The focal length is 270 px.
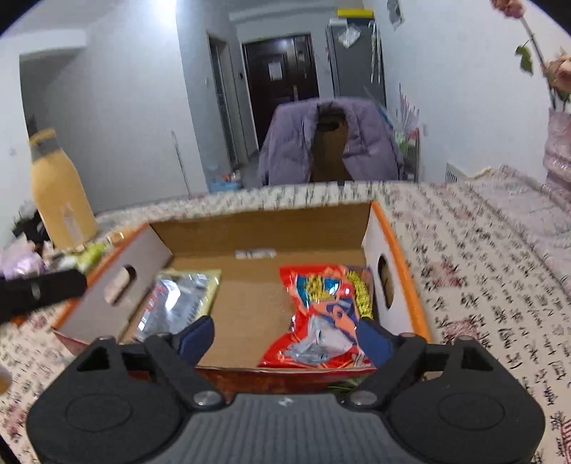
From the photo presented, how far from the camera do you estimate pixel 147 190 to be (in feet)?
9.16

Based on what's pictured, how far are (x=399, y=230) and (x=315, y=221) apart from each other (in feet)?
0.48

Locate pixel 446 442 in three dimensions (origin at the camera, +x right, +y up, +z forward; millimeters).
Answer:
(32, -37, 36)

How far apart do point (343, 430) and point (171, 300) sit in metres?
0.28

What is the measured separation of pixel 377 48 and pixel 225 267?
2979 mm

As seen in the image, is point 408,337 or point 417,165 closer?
point 408,337

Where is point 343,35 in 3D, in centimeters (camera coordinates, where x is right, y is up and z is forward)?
(60.5, 235.1, 201.9)

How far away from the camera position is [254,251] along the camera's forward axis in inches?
14.71

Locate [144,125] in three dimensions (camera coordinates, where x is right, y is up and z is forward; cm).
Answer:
(-155.6, 144.9, 235.2)

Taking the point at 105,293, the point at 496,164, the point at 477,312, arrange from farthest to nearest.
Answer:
1. the point at 496,164
2. the point at 105,293
3. the point at 477,312

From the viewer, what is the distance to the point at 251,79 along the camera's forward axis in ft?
12.62

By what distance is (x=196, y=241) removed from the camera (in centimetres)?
37.6

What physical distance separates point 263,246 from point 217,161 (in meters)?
2.98

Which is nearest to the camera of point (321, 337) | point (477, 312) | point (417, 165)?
point (321, 337)

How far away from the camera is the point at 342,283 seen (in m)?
0.26

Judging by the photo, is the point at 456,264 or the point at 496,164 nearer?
the point at 456,264

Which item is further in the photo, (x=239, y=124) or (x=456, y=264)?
(x=239, y=124)

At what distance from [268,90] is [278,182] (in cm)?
384.4

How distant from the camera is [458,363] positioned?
0.208 feet

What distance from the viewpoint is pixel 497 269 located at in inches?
10.68

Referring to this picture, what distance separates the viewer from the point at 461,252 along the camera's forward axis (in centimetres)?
31.4

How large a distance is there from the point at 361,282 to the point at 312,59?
4.73 meters

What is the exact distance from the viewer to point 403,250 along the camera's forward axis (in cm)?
34.0
